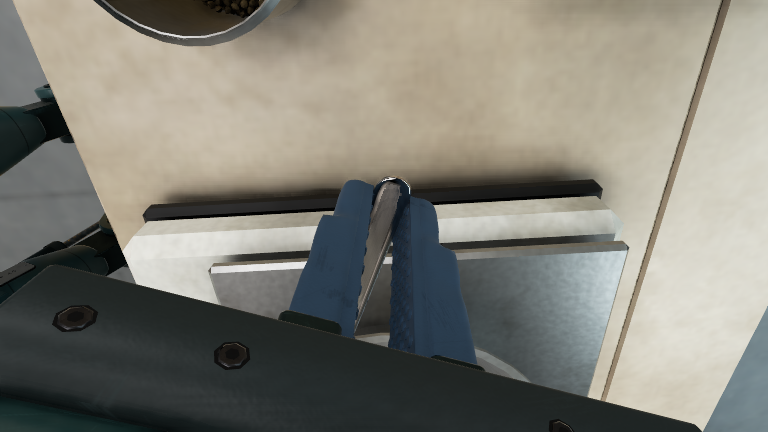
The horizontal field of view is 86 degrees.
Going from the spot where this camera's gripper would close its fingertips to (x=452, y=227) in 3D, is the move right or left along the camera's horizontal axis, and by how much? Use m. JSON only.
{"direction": "right", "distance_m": 0.047}

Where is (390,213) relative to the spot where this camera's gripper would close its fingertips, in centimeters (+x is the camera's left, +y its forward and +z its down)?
(-0.2, -0.5, 0.0)

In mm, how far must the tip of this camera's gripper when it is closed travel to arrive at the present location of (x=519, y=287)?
156

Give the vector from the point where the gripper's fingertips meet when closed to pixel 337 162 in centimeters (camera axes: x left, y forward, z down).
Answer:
(3.7, 17.7, -4.2)

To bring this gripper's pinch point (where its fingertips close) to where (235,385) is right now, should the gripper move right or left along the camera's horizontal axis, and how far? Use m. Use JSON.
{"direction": "left", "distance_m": 0.019}

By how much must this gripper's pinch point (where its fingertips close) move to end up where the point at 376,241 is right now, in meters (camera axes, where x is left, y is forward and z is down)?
(0.003, 0.002, 0.011)

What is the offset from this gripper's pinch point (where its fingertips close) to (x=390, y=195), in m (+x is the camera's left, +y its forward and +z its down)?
(-0.002, -0.010, -0.006)

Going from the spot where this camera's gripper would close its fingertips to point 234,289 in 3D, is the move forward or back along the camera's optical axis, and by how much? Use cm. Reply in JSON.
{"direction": "forward", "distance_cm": 11.6}

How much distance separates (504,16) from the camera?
28.1 centimetres

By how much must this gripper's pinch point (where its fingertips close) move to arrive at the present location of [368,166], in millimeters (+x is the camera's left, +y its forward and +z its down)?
(13, 179, -39)

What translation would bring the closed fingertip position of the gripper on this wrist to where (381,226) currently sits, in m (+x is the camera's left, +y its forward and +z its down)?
(0.001, -0.001, 0.005)

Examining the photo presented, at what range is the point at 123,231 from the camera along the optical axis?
358 millimetres

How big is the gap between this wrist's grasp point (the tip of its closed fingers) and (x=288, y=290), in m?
0.142

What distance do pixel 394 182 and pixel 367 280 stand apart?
45mm

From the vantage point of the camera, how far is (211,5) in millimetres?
251

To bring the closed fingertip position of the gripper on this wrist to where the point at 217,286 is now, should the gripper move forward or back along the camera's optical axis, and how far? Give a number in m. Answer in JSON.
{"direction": "forward", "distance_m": 0.114}

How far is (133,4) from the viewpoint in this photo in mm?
193

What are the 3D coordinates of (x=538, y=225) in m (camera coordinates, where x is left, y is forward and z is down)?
(-0.106, 0.281, 0.007)
